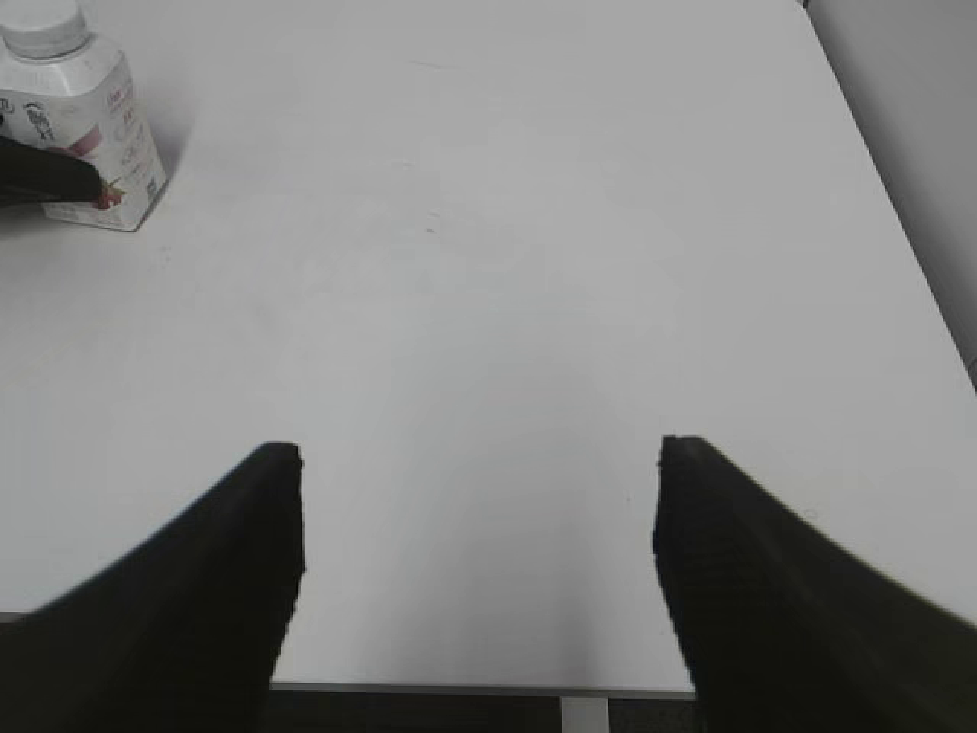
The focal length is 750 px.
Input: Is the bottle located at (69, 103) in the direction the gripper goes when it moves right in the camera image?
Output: No.
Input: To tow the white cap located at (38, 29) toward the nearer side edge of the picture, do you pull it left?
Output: Yes.
